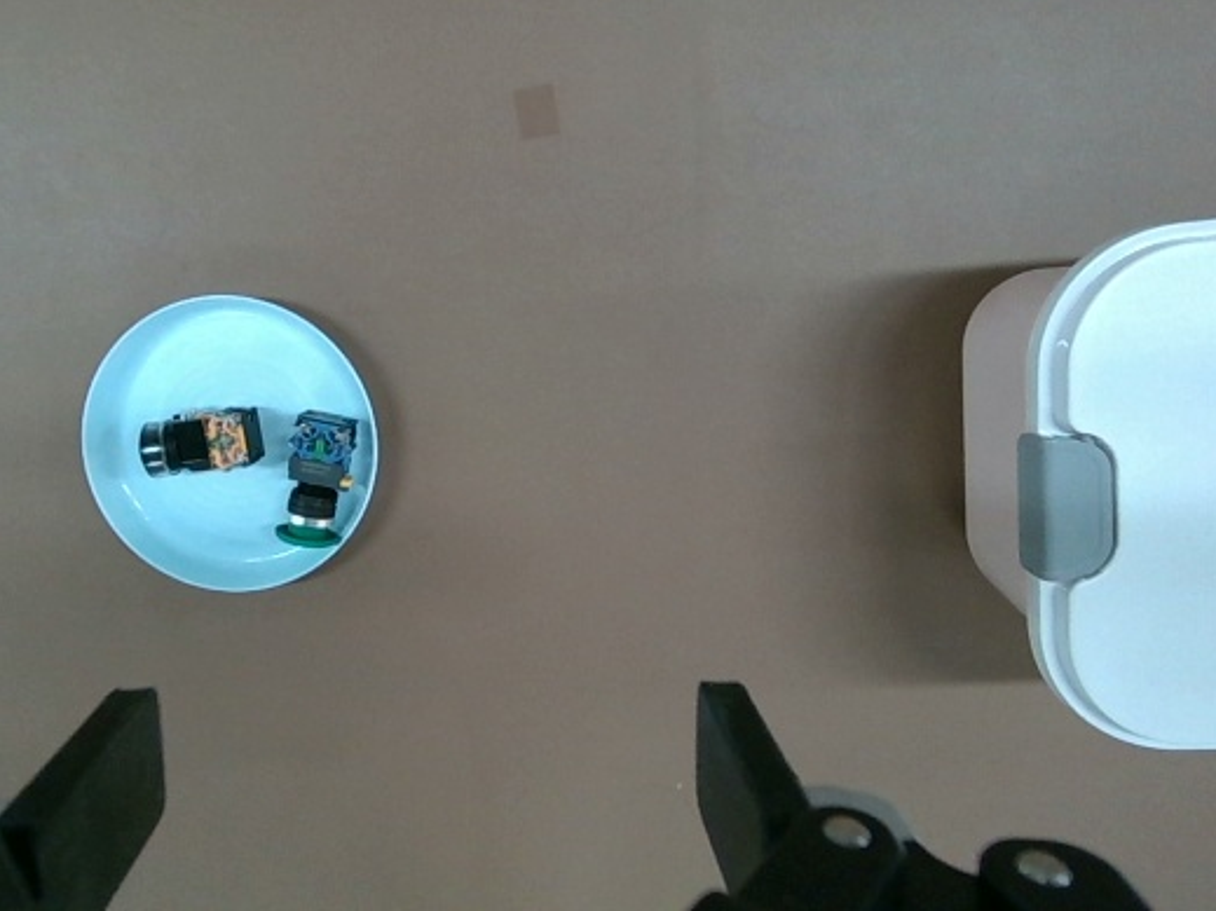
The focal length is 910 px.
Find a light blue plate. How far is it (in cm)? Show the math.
Pixel: (221, 350)
Opposite edges: (128, 545), (330, 343)
Size in pixels = √((330 - 128)² + (545 - 343)²) = 286 px
Real size ≈ 18.2 cm
Distance from the camera = focal length · real size / size in pixels = 910 · 18.2 / 286 = 57.9 cm
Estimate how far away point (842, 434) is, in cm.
54.8
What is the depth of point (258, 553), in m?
0.573
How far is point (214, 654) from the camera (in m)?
0.589
